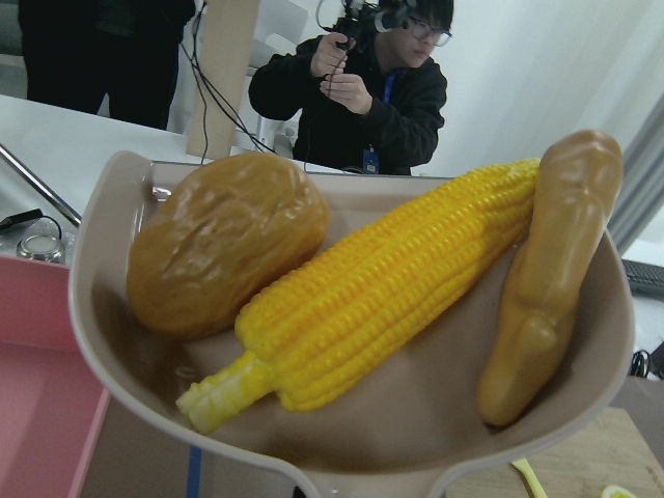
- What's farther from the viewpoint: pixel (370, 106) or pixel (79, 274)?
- Pixel (370, 106)
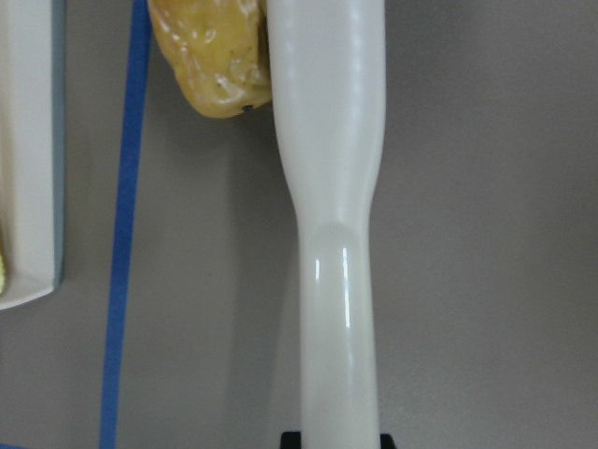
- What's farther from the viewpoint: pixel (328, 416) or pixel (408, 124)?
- Pixel (408, 124)
